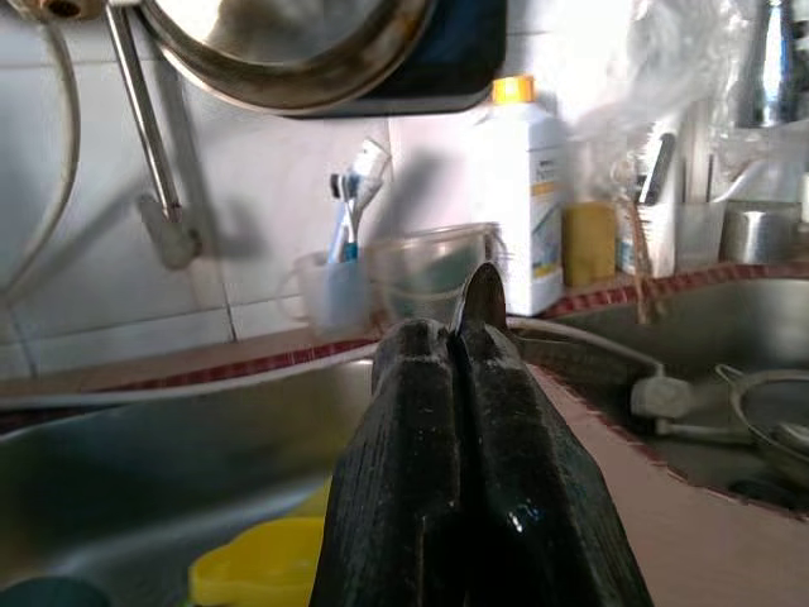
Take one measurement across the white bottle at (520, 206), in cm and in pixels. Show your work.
Physical size ≈ 22.5 cm
Opposite edges: (520, 76), (520, 314)
Apparent size = 314 - 76 = 238 px
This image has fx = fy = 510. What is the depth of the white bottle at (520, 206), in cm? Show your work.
Distance = focal length * physical size / apparent size = 510 * 22.5 / 238 = 48.2 cm
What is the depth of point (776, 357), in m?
0.597
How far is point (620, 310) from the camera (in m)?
0.553
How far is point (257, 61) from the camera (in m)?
0.413
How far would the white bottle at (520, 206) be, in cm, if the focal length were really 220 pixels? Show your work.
Distance = focal length * physical size / apparent size = 220 * 22.5 / 238 = 20.8 cm
